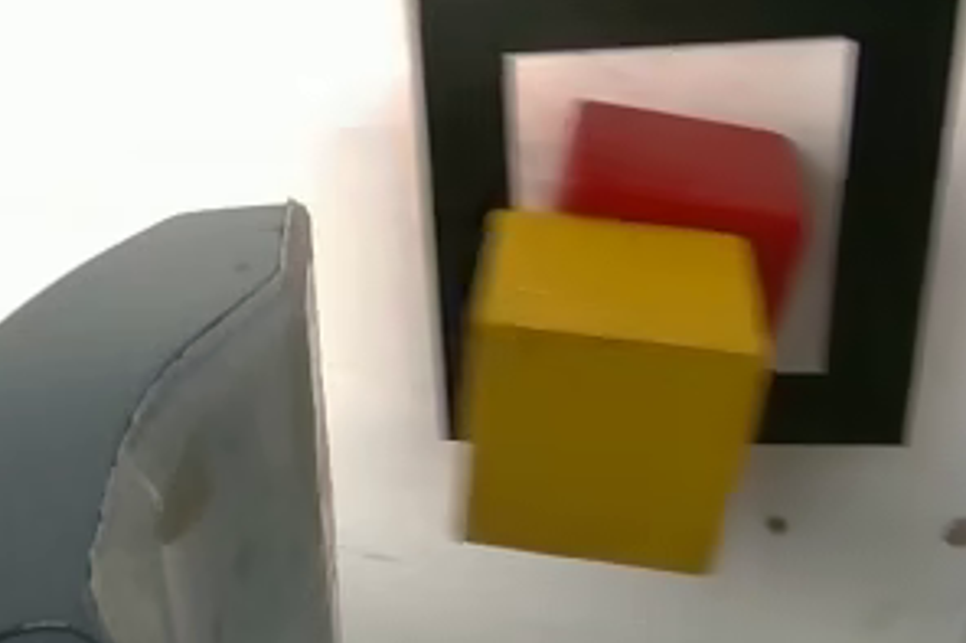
Width-wise, the small matte yellow cube comes in at 4.1 cm.
The small matte yellow cube has a depth from the camera of 17.9 cm.
